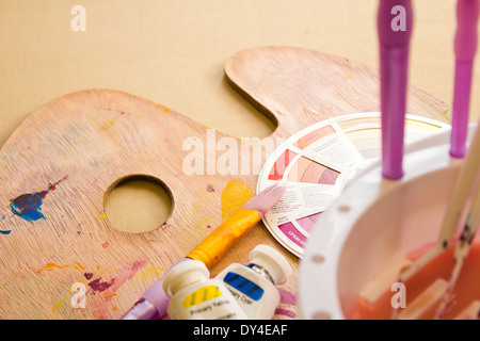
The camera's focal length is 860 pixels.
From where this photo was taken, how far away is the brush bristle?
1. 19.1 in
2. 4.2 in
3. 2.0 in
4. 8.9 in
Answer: 1.
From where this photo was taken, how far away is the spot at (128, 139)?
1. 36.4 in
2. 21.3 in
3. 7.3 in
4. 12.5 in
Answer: 2.
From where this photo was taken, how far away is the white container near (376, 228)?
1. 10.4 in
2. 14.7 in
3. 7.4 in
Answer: 2.
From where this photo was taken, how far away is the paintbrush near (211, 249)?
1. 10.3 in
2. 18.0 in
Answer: 2.
